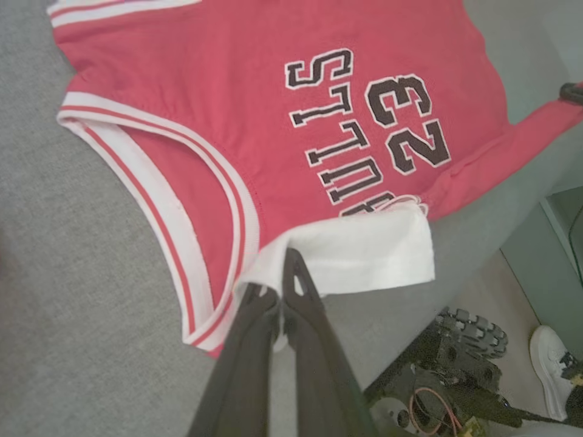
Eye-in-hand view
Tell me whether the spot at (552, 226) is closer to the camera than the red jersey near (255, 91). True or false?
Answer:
False.
